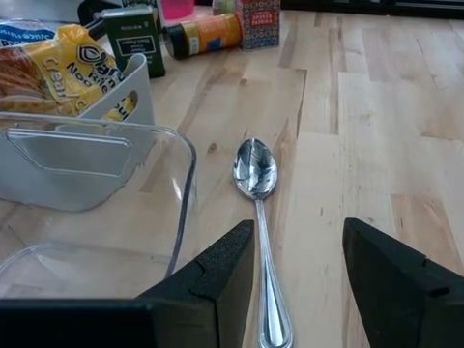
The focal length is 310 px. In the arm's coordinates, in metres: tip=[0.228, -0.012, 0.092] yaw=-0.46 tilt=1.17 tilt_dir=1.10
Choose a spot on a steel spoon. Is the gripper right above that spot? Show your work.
Steel spoon: pixel (255, 179)
Going straight down, the gripper lands at: (287, 342)
Offset right in the image: about -0.023 m
Offset up in the image: about 0.126 m
Image right, in the arm's axes = (cos(yaw), sin(yaw)) = (cos(-0.46), sin(-0.46)) = (0.896, -0.444)
Image up, in the arm's axes = (-sin(yaw), cos(yaw)) = (0.444, 0.896)
Move = offset right * image right + offset up * image up = -0.023 * (0.896, -0.444) + 0.126 * (0.444, 0.896) = (0.035, 0.123) m
Target = tip + move = (0.228, -0.012) + (0.035, 0.123) = (0.263, 0.111) m
Length of the move = sqrt(0.035^2 + 0.123^2) = 0.128 m
Lined up (within 0.02 m)? 0.128 >= 0.02, so no
